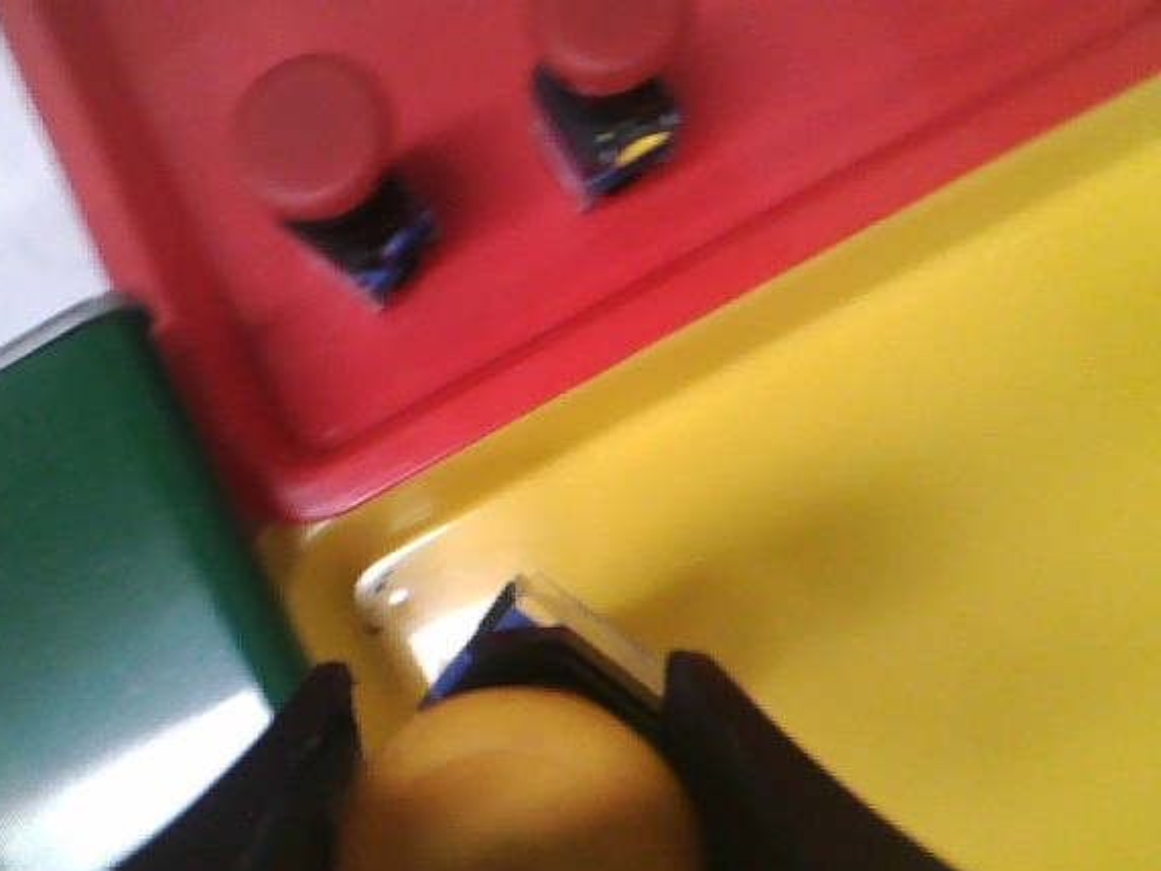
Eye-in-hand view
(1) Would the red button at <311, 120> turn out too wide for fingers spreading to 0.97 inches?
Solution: yep
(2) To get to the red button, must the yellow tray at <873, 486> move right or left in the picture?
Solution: left
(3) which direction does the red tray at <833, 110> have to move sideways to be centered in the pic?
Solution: left
